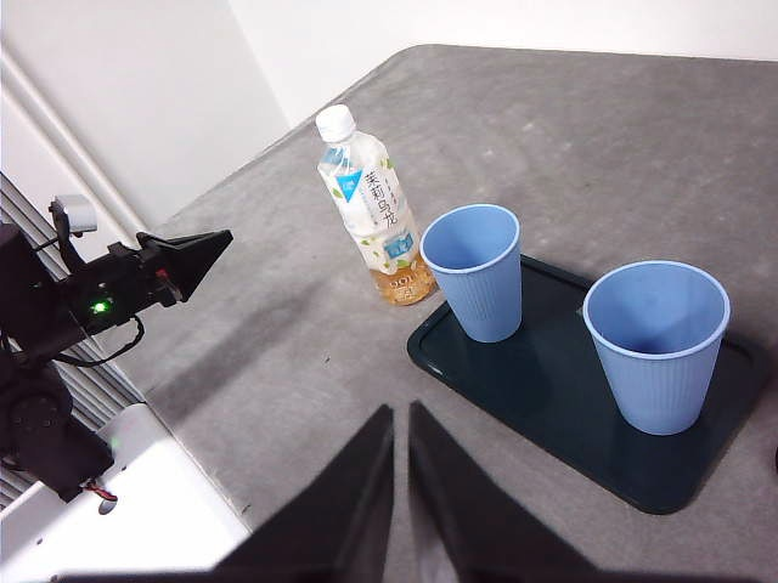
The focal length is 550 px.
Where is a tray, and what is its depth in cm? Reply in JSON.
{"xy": [539, 379], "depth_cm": 45.6}
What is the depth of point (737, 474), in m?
0.36
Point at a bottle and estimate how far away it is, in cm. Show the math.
Position in the image: (358, 173)
Endpoints: (343, 218), (401, 191)
Size in the image = √((401 − 343)² + (218 − 191)²) = 64 px
Physical size ≈ 5.8 cm
Distance = focal length × physical size / size in the image = 550 × 5.8 / 64 = 49.8 cm
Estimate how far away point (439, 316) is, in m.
0.54
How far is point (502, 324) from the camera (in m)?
0.48
